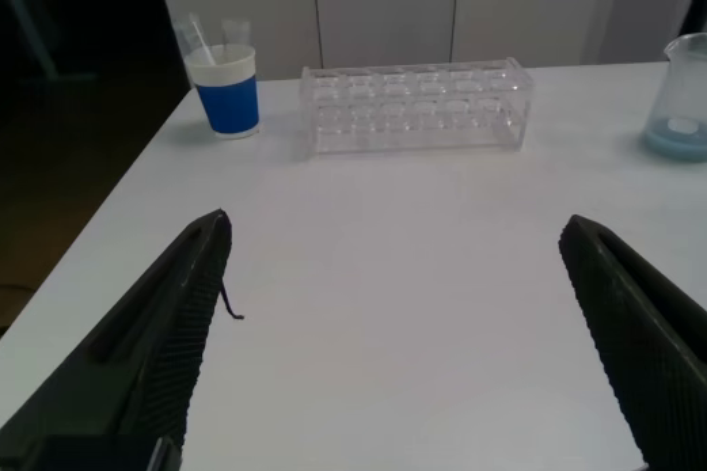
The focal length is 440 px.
Quick one: is the blue-and-white paper cup under 10 centimetres wide?
[A] No
[B] Yes
B
Depth reading at the blue-and-white paper cup?
[A] 120.5 centimetres
[B] 76.2 centimetres
[C] 30.4 centimetres
[D] 48.1 centimetres
D
How long does the blue-and-white paper cup measure from end to end?
[A] 18.1 centimetres
[B] 10.7 centimetres
B
